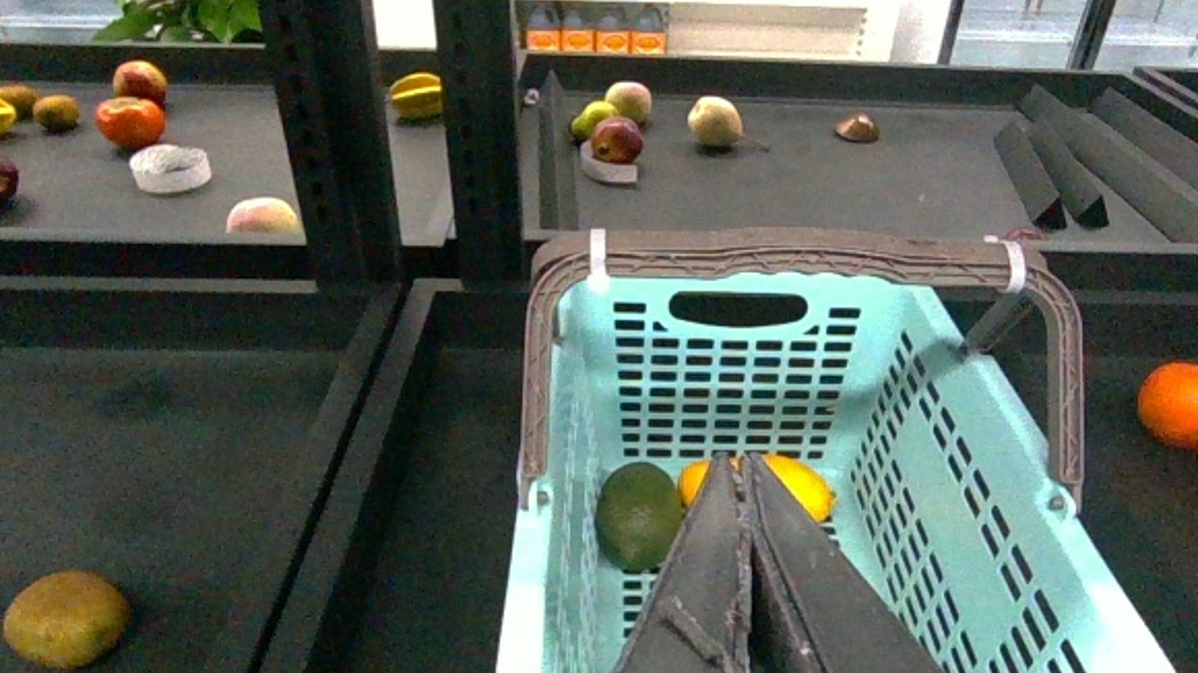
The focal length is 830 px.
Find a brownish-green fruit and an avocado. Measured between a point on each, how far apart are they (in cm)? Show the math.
Brownish-green fruit: pixel (67, 618), depth: about 52.6 cm
Avocado: pixel (641, 517), depth: about 57.5 cm
Gap across the image: about 37.4 cm
Depth gap = 57.5 - 52.6 = 4.9 cm
Total distance = sqrt(gap across the image^2 + depth gap^2) = sqrt(37.4^2 + 4.9^2) = 37.7 cm
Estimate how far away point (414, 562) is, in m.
0.61
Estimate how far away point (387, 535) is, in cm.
63.0
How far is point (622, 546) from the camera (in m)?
0.57
